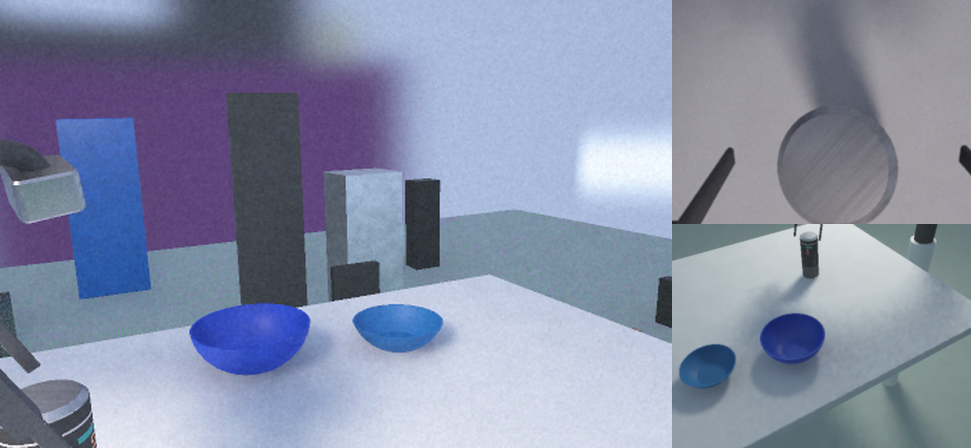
**Which of the surface at [901, 198] and the can at pixel [837, 167] is the camera farther from?**
The surface at [901, 198].

**Distance of the surface at [677, 12] from the lens?**
11.7 inches.

**Measure the straight-line distance from the surface at [677, 12] to the can at pixel [837, 167].**
11.0 inches.

**i need the depth for the surface at [716, 24]**
11.3 inches.

**Give me the range from the camera to the surface at [698, 95].**
11.2 inches.

**How far does the surface at [704, 126] lie from the point of view of this shot?**
11.1 inches.

**Say how far the surface at [704, 126] is from the surface at [716, 24].**
4.2 inches.

